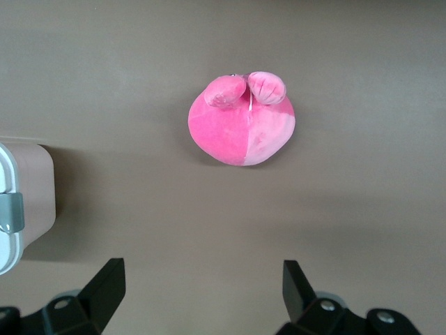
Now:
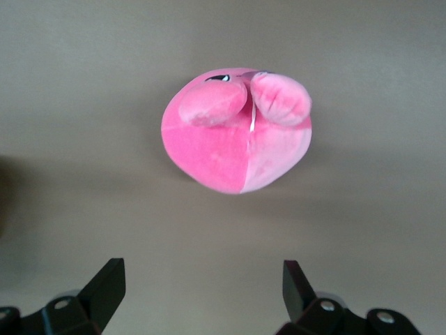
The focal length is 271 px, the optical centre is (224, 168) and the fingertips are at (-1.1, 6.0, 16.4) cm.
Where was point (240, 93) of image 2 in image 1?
[241, 82]
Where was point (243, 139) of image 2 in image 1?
[245, 116]
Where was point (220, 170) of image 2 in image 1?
[230, 140]
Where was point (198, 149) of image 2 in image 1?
[215, 126]
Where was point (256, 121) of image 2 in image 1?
[253, 104]
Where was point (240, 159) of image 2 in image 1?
[243, 130]
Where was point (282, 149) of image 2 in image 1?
[272, 124]
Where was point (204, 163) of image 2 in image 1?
[219, 136]
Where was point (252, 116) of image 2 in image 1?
[250, 101]
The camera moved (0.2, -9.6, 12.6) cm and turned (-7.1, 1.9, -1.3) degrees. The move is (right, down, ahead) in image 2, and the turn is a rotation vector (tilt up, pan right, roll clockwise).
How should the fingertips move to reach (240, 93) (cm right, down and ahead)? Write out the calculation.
Match in image 1: (241, 82)
Lens distortion: small
Without the rotation = (241, 82) rotated by (7.1, -1.9, 1.3) degrees = (235, 44)
Shift in y = 44 - 93 = -49 px
Pixels from centre = 44 - 168 = -124 px
Depth = (focal length * move down - pixels from centre * move ahead) / shift = (271 * (-9.6) - (-124) * 12.6) / (-49) = (-2601.6 - (-1562.4)) / (-49) = -1039.2 / (-49) = 21.2 cm
Right of the camera = (x - centre x) * depth / focal length = (240 - 224) * 21.2 / 271 = 1.3 cm
Down from the camera = (y - centre y) * depth / focal length = (93 - 168) * 21.2 / 271 = -5.9 cm
From the fingertips = (right, down, depth) - fingertips = (1.3, -5.9, 21.2) - (-1.1, 6.0, 16.4) = (2.4, -11.9, 4.8) cm
Between the fingers? no
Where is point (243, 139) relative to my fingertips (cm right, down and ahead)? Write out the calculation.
Match in image 1: (245, 116)
Lens distortion: small
Without the rotation = (245, 116) rotated by (7.1, -1.9, 1.3) degrees = (238, 81)
Shift in y = 81 - 139 = -58 px
Pixels from centre = 81 - 168 = -87 px
Depth = (focal length * move down - pixels from centre * move ahead) / shift = (271 * (-9.6) - (-87) * 12.6) / (-58) = (-2601.6 - (-1096.2)) / (-58) = -1505.4 / (-58) = 26.0 cm
Right of the camera = (x - centre x) * depth / focal length = (243 - 224) * 26.0 / 271 = 1.8 cm
Down from the camera = (y - centre y) * depth / focal length = (139 - 168) * 26.0 / 271 = -2.8 cm
From the fingertips = (right, down, depth) - fingertips = (1.8, -2.8, 26.0) - (-1.1, 6.0, 16.4) = (2.9, -8.8, 9.6) cm
Between the fingers? no
